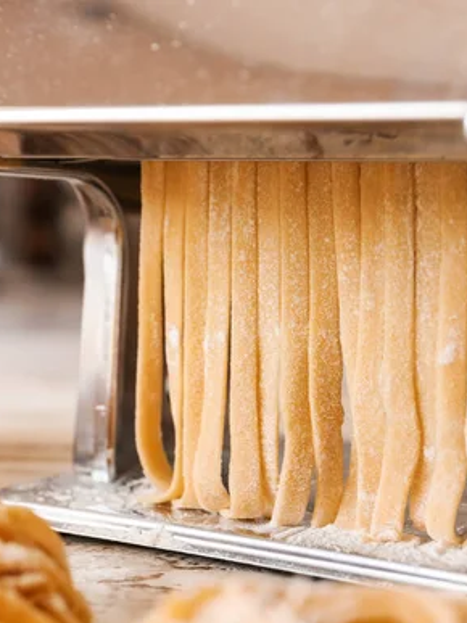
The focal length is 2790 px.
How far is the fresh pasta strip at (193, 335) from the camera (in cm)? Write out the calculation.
Edge pixels: (197, 162), (189, 508)
Real span ≈ 8.2 cm
Span in the image = sqrt((197 - 189)^2 + (508 - 162)^2) = 346 px
Depth = focal length * real span / span in the image = 2790 * 8.2 / 346 = 66.1 cm
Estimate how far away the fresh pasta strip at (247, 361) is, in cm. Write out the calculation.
Edge pixels: (251, 164), (249, 517)
Real span ≈ 8.3 cm
Span in the image = sqrt((251 - 249)^2 + (517 - 164)^2) = 353 px
Depth = focal length * real span / span in the image = 2790 * 8.3 / 353 = 65.6 cm
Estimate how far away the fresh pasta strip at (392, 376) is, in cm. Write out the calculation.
Edge pixels: (409, 166), (394, 538)
Real span ≈ 8.4 cm
Span in the image = sqrt((409 - 394)^2 + (538 - 166)^2) = 372 px
Depth = focal length * real span / span in the image = 2790 * 8.4 / 372 = 63.0 cm
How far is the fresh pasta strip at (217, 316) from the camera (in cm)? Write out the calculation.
Edge pixels: (217, 164), (211, 511)
Real span ≈ 8.2 cm
Span in the image = sqrt((217 - 211)^2 + (511 - 164)^2) = 347 px
Depth = focal length * real span / span in the image = 2790 * 8.2 / 347 = 65.9 cm
